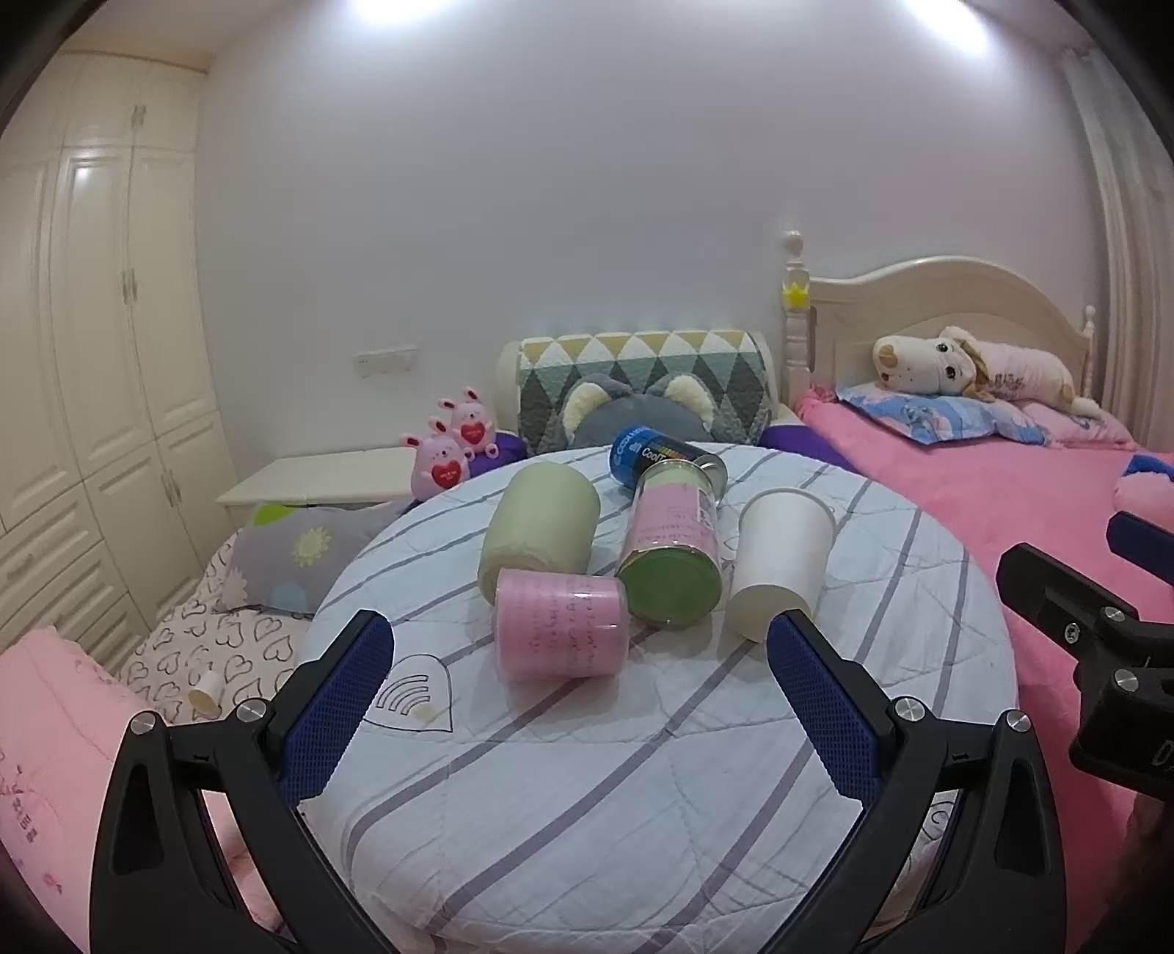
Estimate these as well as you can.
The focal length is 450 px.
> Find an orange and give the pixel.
not in frame
> Find the tablecloth and give the pixel.
x=625, y=772
> Give the pixel coordinates of any roll.
x=560, y=624
